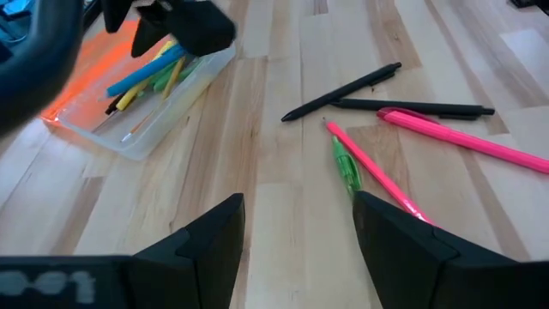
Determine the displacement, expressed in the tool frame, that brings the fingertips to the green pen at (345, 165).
In the end effector's own frame, reaching the green pen at (345, 165) takes a move of 50 mm right, 34 mm down and 130 mm forward.
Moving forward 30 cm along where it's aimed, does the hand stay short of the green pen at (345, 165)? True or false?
False.
